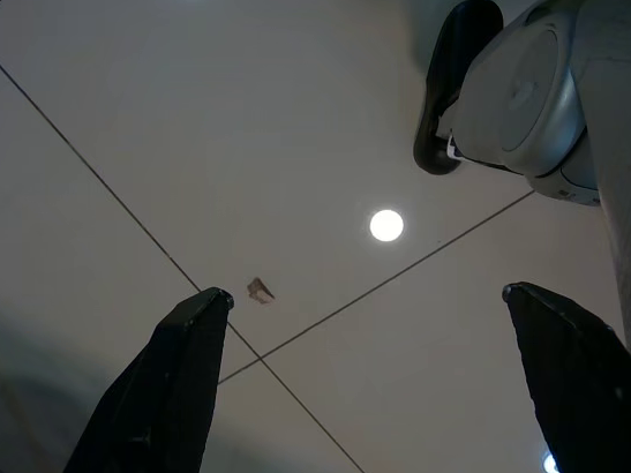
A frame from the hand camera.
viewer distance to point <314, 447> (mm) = 840
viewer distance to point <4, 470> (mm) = 897
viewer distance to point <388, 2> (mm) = 551
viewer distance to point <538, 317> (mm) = 96
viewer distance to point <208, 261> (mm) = 692
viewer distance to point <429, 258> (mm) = 670
